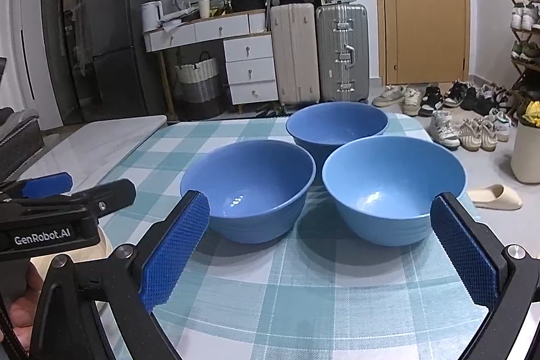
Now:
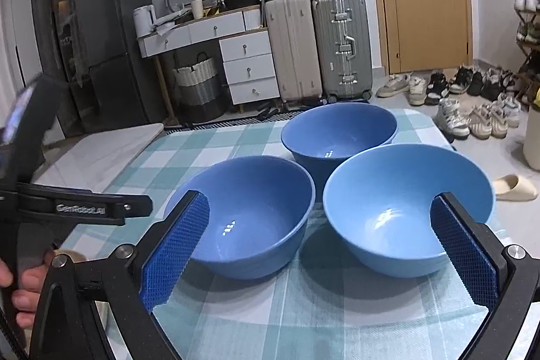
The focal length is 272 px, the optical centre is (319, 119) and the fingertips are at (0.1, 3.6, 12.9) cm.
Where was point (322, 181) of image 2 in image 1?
[321, 160]
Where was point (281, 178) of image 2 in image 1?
[283, 160]
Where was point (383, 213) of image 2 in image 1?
[373, 194]
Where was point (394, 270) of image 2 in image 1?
[381, 238]
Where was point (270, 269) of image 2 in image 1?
[271, 235]
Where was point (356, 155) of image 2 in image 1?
[353, 141]
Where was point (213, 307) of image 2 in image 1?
[218, 269]
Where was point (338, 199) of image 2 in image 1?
[337, 175]
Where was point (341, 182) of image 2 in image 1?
[339, 161]
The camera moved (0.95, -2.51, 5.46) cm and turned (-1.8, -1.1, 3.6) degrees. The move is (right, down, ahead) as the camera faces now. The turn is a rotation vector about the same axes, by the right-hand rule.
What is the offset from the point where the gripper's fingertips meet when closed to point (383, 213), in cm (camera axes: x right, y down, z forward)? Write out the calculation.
Match in image 1: (373, 194)
Lens distortion: too large to triangulate
Depth ≈ 31.6 cm
Right of the camera ≈ 7.9 cm
Down from the camera ≈ 11.5 cm
From the fingertips = (right, down, depth) − fingertips = (7.9, 11.5, 31.6) − (0.1, 3.6, 12.9) = (7.8, 7.9, 18.7) cm
Is that point where the fingertips would close? no
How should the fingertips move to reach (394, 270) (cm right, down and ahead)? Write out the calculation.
Match in image 1: (381, 238)
Lens distortion: too large to triangulate
Depth ≈ 19.7 cm
Right of the camera ≈ 6.3 cm
Down from the camera ≈ 12.6 cm
From the fingertips = (right, down, depth) − fingertips = (6.3, 12.6, 19.7) − (0.1, 3.6, 12.9) = (6.2, 9.0, 6.8) cm
Is that point where the fingertips would close? no
